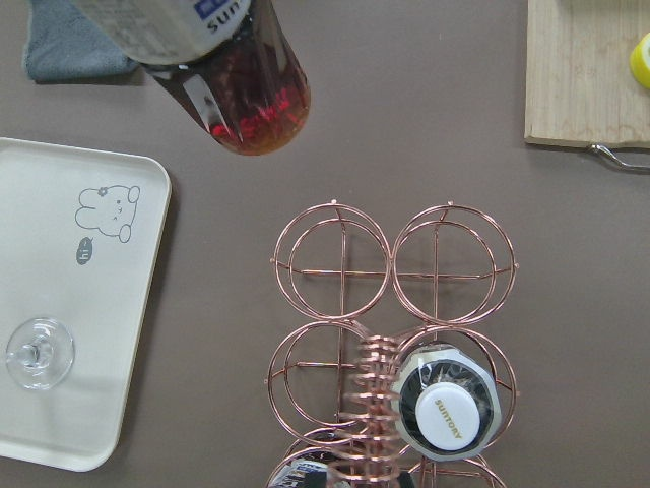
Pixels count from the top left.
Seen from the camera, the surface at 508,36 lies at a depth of 48.7 cm.
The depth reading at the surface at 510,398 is 43.4 cm.
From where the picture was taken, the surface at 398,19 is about 49.8 cm away.
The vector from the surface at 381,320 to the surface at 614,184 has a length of 26.3 cm.
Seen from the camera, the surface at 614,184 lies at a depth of 45.8 cm.
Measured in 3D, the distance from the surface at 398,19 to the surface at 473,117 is 13.2 cm.
